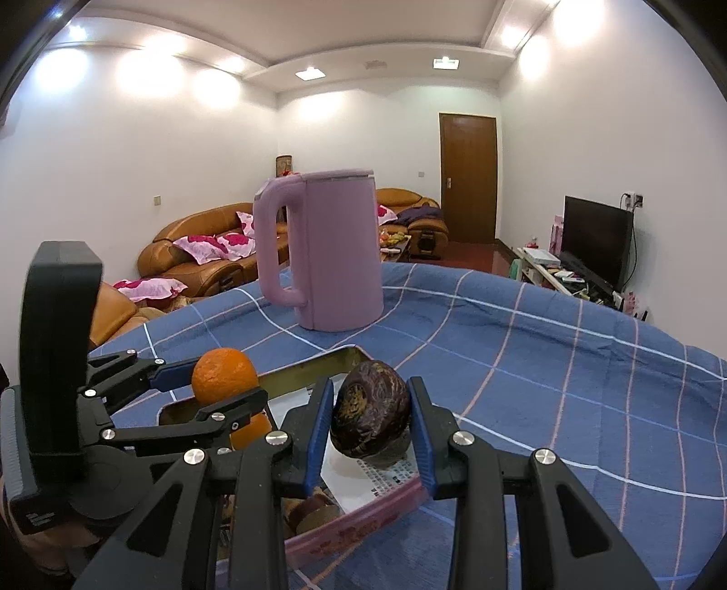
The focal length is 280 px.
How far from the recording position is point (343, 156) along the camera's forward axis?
383.4cm

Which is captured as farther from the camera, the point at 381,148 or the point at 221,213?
the point at 381,148

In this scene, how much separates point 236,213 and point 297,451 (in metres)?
3.390

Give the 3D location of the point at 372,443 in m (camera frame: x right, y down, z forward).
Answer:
(0.002, 0.048, 0.095)

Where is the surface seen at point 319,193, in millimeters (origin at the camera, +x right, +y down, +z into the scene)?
(-56, -142, 307)

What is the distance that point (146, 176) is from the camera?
180.1 cm

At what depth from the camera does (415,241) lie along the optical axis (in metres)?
3.120

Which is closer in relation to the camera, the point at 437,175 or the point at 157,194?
the point at 157,194

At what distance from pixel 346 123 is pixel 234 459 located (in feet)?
15.146

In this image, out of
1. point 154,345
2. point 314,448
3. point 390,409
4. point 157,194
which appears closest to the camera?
point 314,448

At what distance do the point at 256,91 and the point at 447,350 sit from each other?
470.1 centimetres

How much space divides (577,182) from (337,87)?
3.764 metres

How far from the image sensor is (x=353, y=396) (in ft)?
0.354

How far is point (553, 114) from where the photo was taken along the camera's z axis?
1.620 metres

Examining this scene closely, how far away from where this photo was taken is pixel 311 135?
12.307 ft

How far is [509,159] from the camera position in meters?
3.104

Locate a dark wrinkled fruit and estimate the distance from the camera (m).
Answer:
(370, 415), 0.099 m

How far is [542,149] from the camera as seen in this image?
204.1 centimetres
